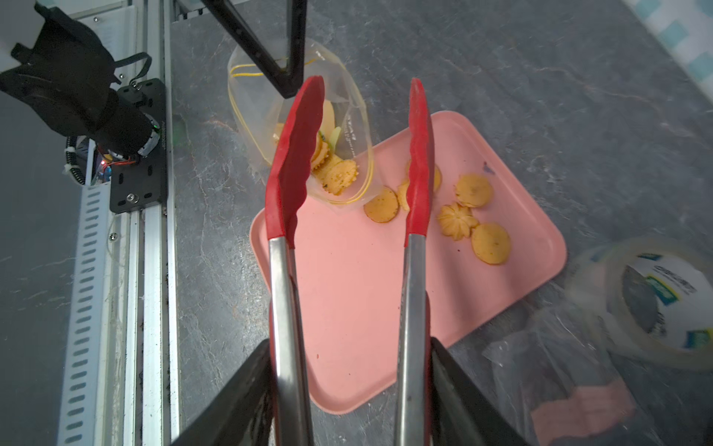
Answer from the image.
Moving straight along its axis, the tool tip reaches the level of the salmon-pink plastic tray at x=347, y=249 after 181 mm.
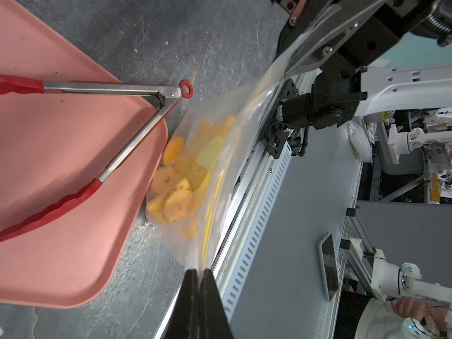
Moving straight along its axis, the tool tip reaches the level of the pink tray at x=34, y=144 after 113 mm.
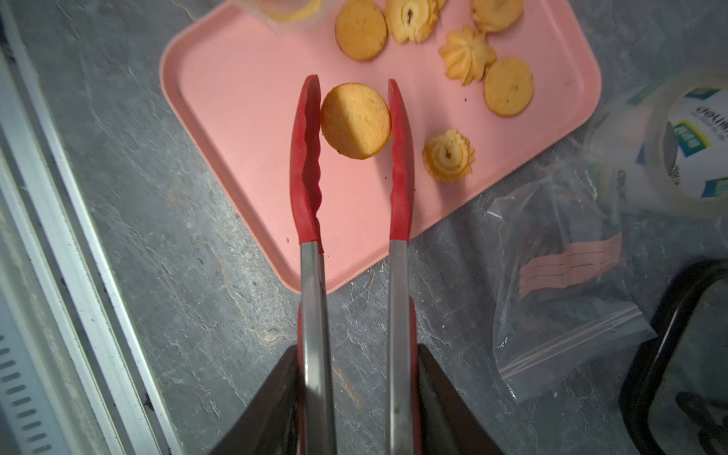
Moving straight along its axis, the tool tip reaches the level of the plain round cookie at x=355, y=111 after 96 mm.
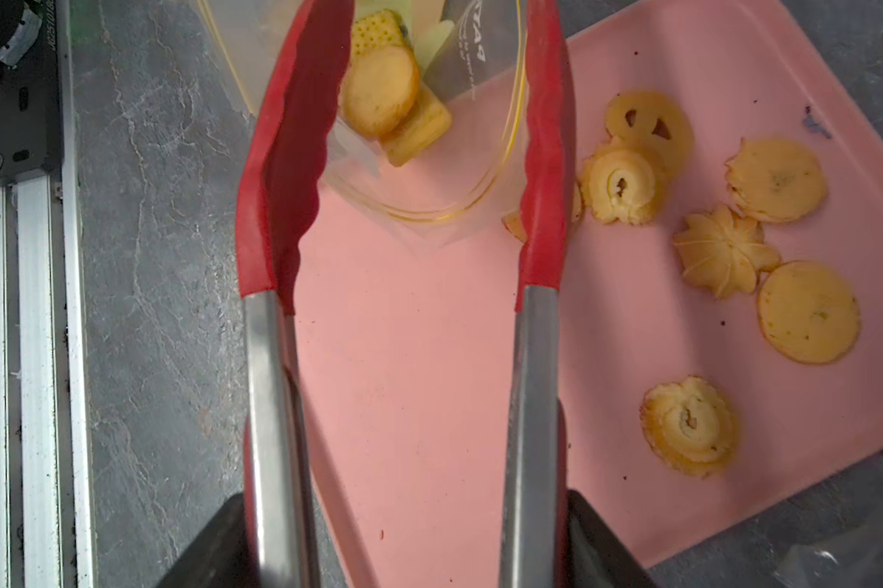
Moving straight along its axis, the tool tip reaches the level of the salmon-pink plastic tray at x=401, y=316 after 151 mm.
